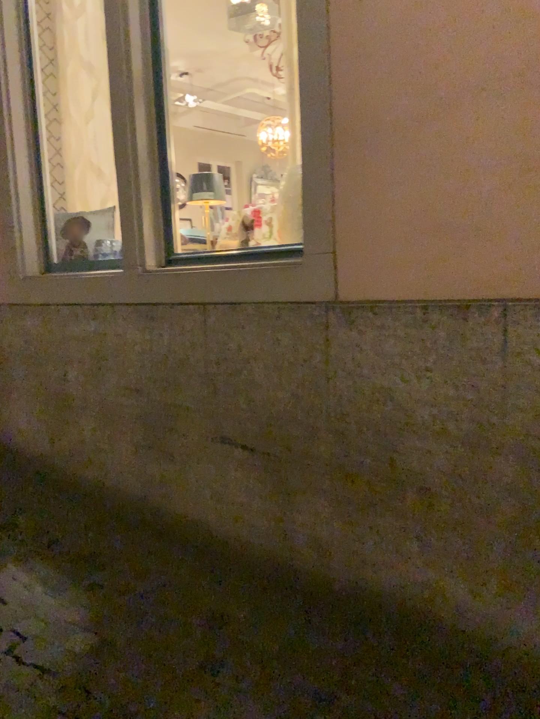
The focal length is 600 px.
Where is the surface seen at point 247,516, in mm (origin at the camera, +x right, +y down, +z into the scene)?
(-89, 690, 2496)

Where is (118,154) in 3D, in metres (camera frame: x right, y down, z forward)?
(-0.71, -0.93, 2.83)

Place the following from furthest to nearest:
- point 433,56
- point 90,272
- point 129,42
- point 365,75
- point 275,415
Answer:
point 90,272 → point 129,42 → point 275,415 → point 365,75 → point 433,56

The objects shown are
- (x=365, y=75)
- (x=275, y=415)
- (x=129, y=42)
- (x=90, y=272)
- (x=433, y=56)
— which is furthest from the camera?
(x=90, y=272)

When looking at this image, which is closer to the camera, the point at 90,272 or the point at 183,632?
the point at 183,632

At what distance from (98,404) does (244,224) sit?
121cm

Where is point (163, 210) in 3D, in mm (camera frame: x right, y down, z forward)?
(-497, -664, 2818)

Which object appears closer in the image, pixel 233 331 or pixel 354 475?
pixel 354 475

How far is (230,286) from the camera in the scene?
7.99 ft

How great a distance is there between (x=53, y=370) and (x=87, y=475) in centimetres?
61

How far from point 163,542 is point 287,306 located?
1.25 metres

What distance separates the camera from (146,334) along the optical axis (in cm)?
278

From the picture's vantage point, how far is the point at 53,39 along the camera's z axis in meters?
3.55

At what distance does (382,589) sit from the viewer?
6.91 ft

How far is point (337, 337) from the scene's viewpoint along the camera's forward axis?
2133 mm

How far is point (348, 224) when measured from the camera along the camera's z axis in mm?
2066

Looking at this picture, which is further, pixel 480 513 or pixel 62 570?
pixel 62 570

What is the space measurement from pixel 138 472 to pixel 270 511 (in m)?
0.82

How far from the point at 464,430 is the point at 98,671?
1.41 meters

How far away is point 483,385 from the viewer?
181 cm

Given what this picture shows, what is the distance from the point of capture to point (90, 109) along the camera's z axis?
3537mm

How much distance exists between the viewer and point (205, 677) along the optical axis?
74.8 inches

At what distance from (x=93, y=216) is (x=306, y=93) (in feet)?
6.01
